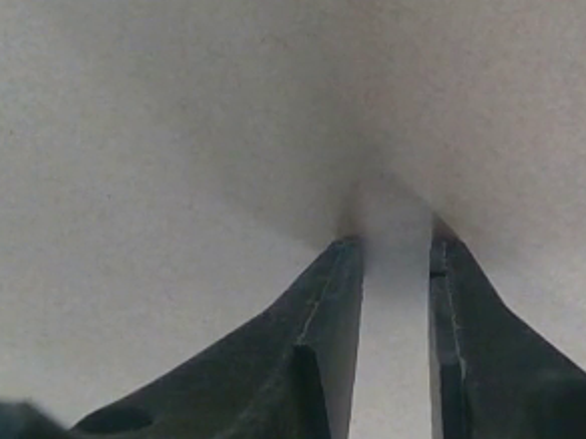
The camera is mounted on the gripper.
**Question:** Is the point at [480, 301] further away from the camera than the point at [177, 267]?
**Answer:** No

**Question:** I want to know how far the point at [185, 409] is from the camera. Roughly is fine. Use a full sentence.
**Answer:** The estimated depth of the point at [185, 409] from the camera is 78 mm.

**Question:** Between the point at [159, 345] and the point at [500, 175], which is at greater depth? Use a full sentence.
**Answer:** Between the point at [500, 175] and the point at [159, 345], the one that lies farther from the camera is the point at [159, 345].

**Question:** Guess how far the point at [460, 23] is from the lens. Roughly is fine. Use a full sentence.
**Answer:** The point at [460, 23] appears at a camera distance of 115 mm.

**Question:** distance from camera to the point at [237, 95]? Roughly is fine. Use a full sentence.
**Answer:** Looking through the camera, the point at [237, 95] is about 130 mm away.

